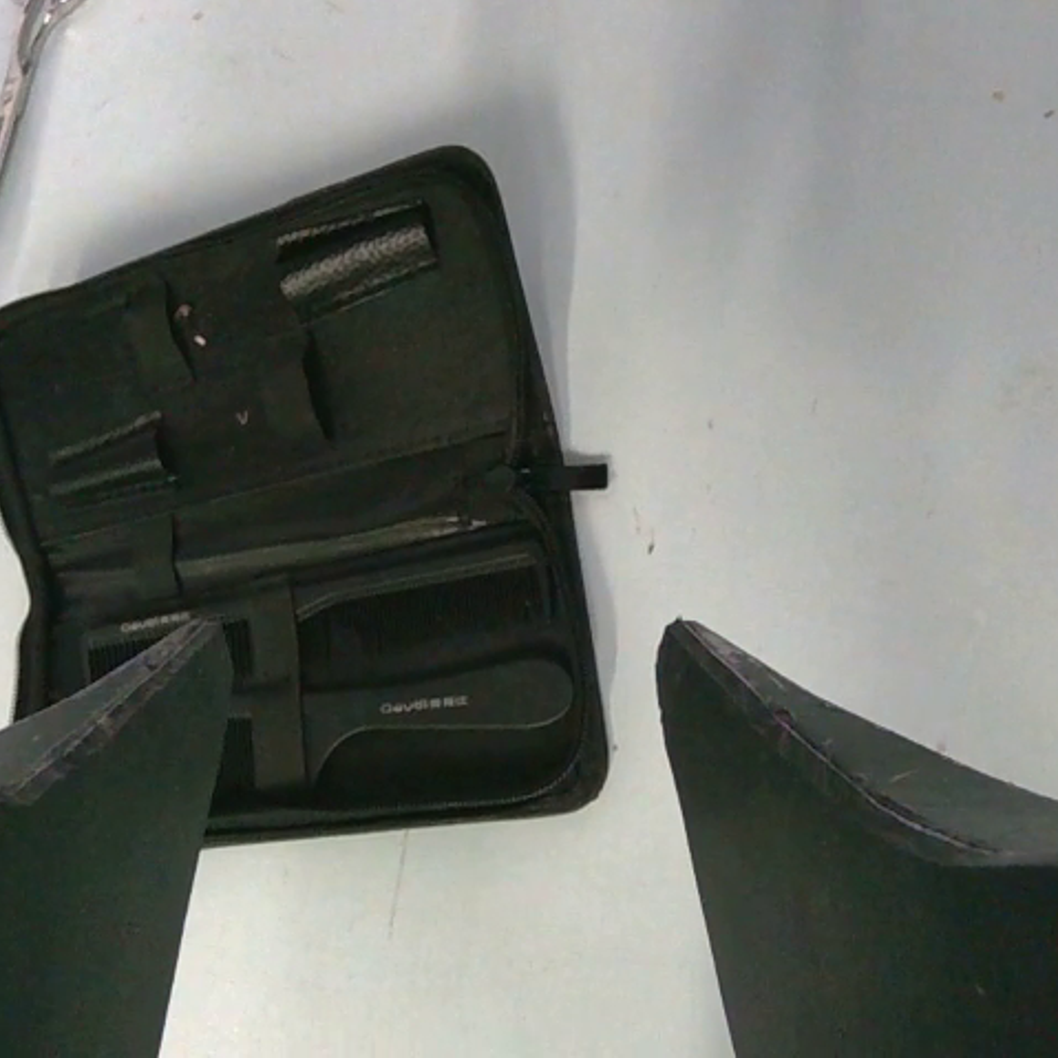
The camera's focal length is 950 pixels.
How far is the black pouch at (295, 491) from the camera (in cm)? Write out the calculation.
Actual size ~ 20.5 cm
Edge pixels: (257, 217), (343, 830)
Size in pixels = sqrt((343 - 257)**2 + (830 - 217)**2) = 619 px
Depth = focal length * actual size / size in pixels = 950 * 20.5 / 619 = 31.5 cm
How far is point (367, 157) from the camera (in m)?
0.37
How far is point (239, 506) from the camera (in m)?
0.34
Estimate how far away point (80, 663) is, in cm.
35.8
